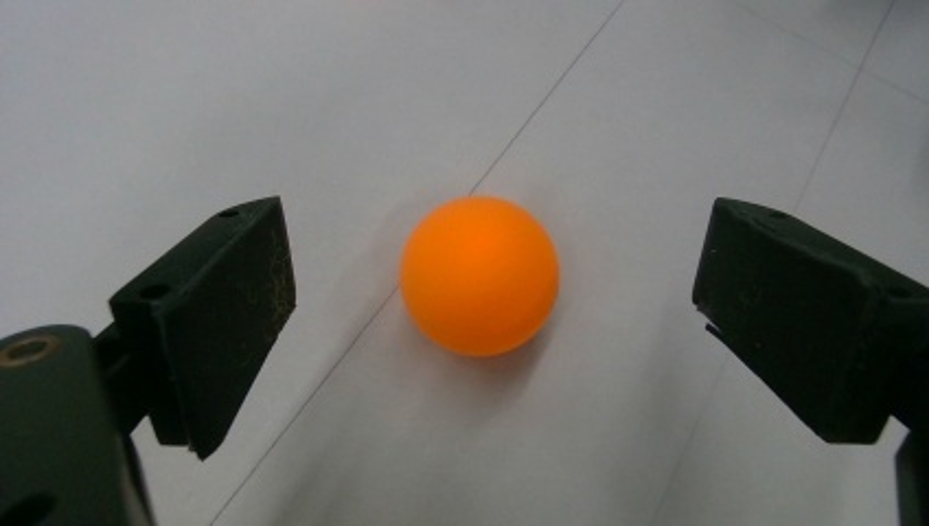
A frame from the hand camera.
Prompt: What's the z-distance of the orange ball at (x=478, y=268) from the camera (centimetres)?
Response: 10.5 centimetres, roughly.

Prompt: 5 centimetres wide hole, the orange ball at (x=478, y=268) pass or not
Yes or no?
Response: Yes.

